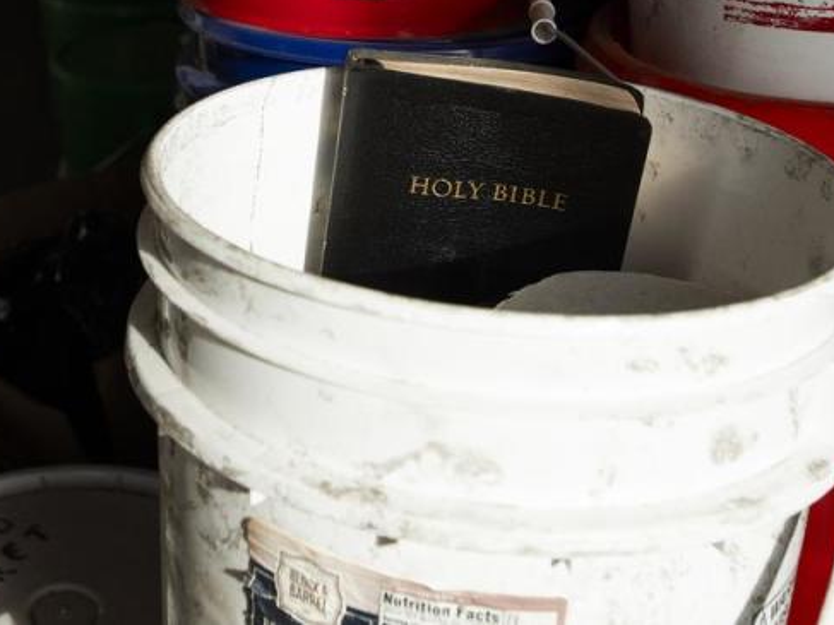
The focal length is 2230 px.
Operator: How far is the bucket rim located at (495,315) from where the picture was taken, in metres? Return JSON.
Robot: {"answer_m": 0.94}
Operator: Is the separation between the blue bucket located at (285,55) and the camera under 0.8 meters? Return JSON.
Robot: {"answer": false}
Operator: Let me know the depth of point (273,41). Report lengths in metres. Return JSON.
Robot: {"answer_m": 1.36}
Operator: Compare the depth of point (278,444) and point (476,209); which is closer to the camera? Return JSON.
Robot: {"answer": "point (278,444)"}
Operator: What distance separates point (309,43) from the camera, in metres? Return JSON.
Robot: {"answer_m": 1.34}
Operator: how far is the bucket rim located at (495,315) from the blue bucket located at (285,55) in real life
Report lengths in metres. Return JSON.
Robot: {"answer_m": 0.44}
